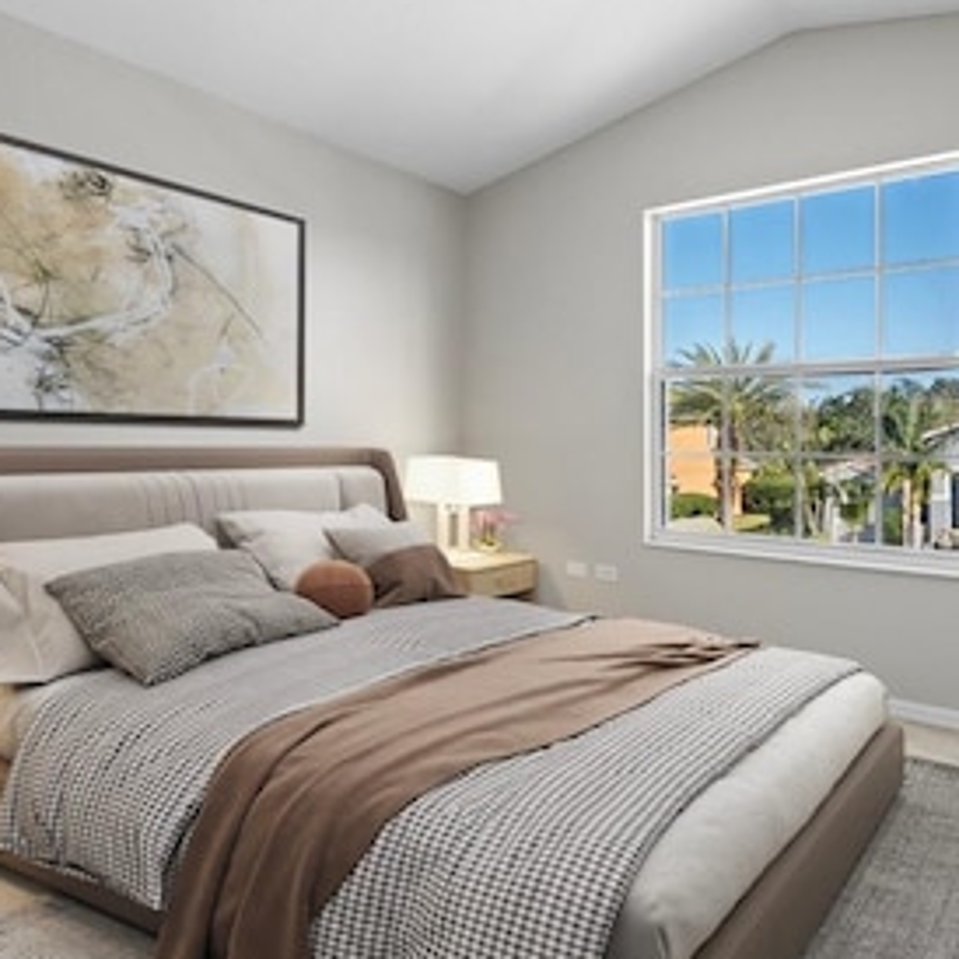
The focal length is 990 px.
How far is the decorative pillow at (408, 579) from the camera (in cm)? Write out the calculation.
Endpoints: (372, 586), (452, 568)
Real size ≈ 31.6 cm
Size in the image = √((452 − 372)² + (586 − 568)²) = 82 px
Distance = focal length × real size ÷ size in the image = 990 × 31.6 ÷ 82 = 381.5 cm
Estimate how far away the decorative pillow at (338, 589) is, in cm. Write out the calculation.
Endpoints: (293, 589), (374, 589)
Real size ≈ 28.4 cm
Size in the image = 374 − 293 = 81 px
Distance = focal length × real size ÷ size in the image = 990 × 28.4 ÷ 81 = 347.1 cm
